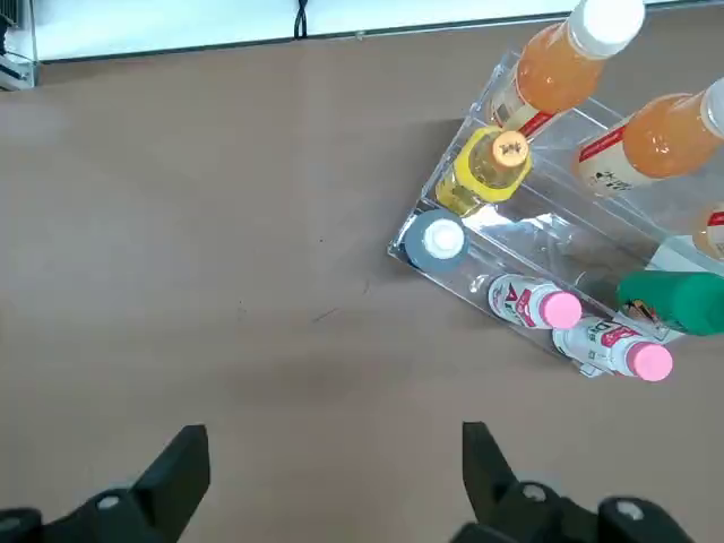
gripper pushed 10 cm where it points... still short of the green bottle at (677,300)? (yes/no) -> yes
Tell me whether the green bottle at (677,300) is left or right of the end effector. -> right
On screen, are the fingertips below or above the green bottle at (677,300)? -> below
